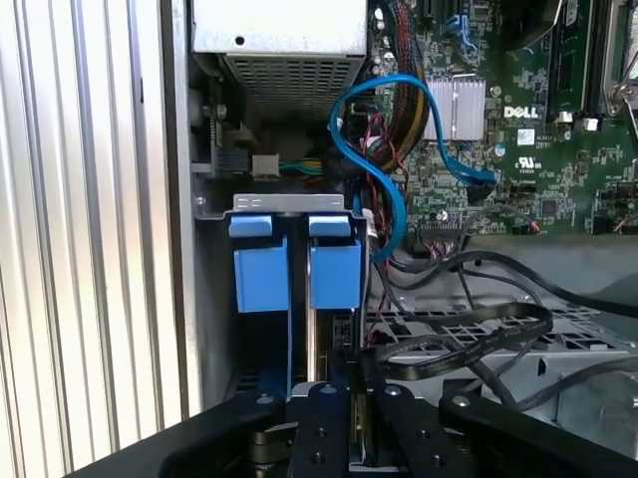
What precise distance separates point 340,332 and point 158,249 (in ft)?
0.655

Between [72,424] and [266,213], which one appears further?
[72,424]

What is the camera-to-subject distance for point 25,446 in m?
0.324

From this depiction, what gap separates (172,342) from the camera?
1.055 feet

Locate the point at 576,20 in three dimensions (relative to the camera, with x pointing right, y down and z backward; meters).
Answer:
(0.177, -0.153, -0.267)

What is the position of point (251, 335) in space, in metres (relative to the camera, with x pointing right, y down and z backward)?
(-0.049, 0.067, -0.291)

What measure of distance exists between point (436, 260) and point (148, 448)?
0.251m

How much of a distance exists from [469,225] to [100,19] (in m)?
0.315

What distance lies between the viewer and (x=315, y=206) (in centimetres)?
15.8

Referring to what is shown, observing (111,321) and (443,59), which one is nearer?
(443,59)

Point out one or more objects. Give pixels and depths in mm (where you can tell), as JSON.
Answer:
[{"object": "grey drive cage", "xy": [289, 203], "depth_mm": 157}, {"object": "blue data cable", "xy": [394, 190]}, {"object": "motherboard", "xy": [538, 149], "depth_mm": 298}, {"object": "flat black wire", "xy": [475, 351]}]

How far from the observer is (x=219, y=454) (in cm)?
8.7

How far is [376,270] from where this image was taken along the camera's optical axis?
0.962 ft

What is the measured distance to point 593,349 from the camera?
240mm

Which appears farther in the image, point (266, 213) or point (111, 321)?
point (111, 321)

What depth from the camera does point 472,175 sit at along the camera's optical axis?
292 millimetres

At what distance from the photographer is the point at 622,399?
186mm

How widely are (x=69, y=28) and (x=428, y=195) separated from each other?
0.293m
